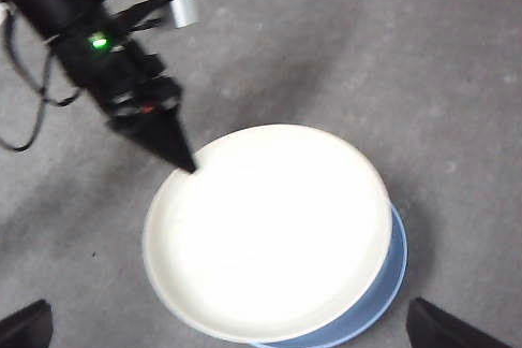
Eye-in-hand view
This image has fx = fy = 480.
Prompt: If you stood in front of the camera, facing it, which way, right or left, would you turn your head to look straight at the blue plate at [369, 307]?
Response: left

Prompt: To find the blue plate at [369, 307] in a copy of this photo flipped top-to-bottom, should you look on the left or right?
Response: right

